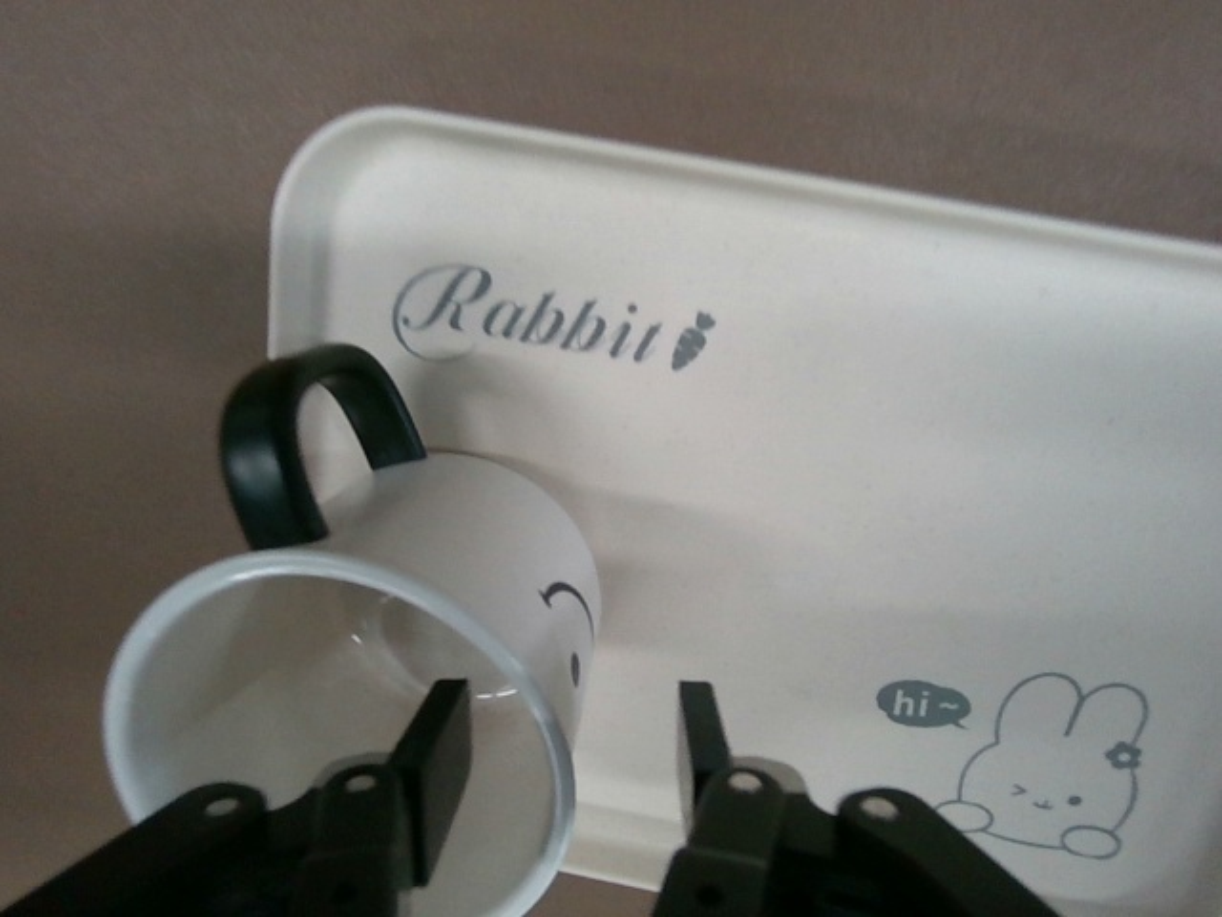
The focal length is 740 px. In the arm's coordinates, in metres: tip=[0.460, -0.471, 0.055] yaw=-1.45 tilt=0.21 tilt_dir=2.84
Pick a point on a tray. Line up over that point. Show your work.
Tray: pixel (881, 447)
Going straight down, the gripper lands at: (570, 746)
Error right in the picture ≈ 0.078 m
Error up in the picture ≈ 0.053 m
Picture right, in the arm's axes = (cos(yaw), sin(yaw)) = (cos(-1.45), sin(-1.45)) = (0.121, -0.993)
Picture up, in the arm's axes = (-sin(yaw), cos(yaw)) = (0.993, 0.121)
Move = error right × picture right + error up × picture up = 0.078 × (0.121, -0.993) + 0.053 × (0.993, 0.121) = (0.062, -0.071) m
Target = tip + move = (0.460, -0.471) + (0.062, -0.071) = (0.522, -0.542) m
Distance to move = √(0.062² + (-0.071)²) = 0.094 m
Lined up before moving (within 0.02 m)? 0.094 ≥ 0.02, so no
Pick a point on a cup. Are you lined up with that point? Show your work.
Cup: pixel (281, 663)
Going straight down, the gripper lands at: (570, 746)
Error right in the picture ≈ -0.078 m
Error up in the picture ≈ 0.005 m
Picture right, in the arm's axes = (cos(yaw), sin(yaw)) = (cos(-1.45), sin(-1.45)) = (0.121, -0.993)
Picture up, in the arm's axes = (-sin(yaw), cos(yaw)) = (0.993, 0.121)
Move = error right × picture right + error up × picture up = -0.078 × (0.121, -0.993) + 0.005 × (0.993, 0.121) = (-0.004, 0.078) m
Target = tip + move = (0.460, -0.471) + (-0.004, 0.078) = (0.456, -0.393) m
Distance to move = √((-0.004)² + 0.078²) = 0.078 m
Lined up (within 0.02 m)? 0.078 ≥ 0.02, so no
